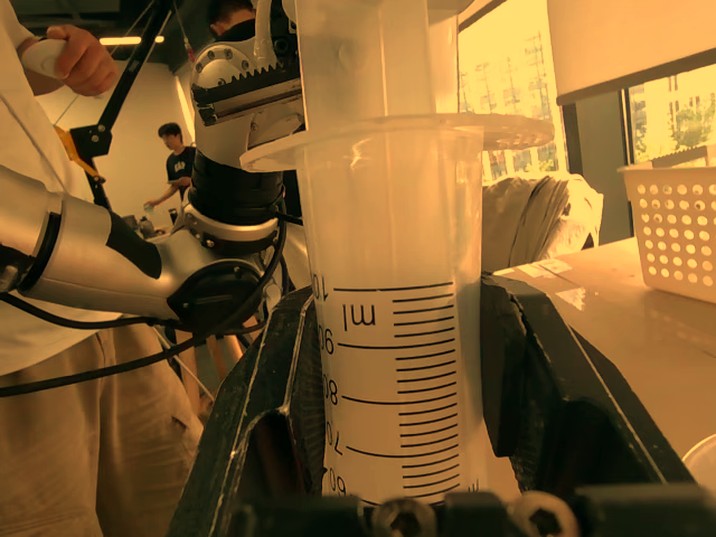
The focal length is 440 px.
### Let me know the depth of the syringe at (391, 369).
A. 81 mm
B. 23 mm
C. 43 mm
A

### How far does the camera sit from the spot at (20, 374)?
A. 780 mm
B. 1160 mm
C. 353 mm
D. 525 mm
D

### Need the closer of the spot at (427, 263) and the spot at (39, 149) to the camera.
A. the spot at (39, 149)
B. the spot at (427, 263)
B

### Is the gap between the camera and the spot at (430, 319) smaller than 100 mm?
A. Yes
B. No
A

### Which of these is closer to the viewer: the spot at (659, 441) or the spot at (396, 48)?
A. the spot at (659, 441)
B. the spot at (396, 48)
A

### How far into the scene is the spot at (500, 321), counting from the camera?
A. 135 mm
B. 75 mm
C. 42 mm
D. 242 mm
B

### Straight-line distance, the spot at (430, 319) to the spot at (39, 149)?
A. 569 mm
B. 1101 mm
A

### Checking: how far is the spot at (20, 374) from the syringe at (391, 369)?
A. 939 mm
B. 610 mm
B

